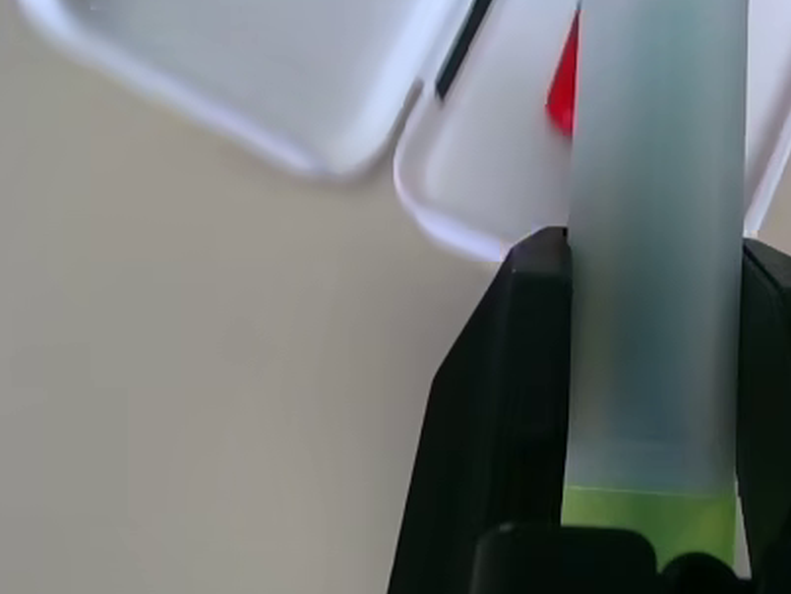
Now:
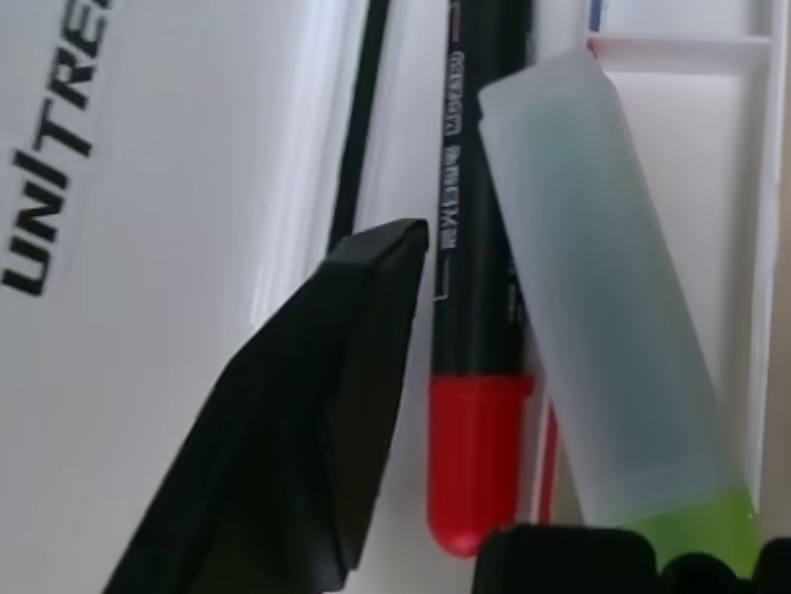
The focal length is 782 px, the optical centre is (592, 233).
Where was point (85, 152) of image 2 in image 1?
out of view
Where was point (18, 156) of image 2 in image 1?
out of view
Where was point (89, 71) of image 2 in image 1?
out of view
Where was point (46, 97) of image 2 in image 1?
out of view
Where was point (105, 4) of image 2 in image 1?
out of view
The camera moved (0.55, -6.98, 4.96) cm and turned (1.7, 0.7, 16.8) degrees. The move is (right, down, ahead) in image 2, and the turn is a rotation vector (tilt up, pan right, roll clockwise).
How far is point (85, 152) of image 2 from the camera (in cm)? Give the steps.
Same point in image 1: out of view, so can't triangulate
Depth ~ 12.0 cm
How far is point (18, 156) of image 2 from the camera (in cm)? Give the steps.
Same point in image 1: out of view, so can't triangulate
Depth ~ 11.2 cm
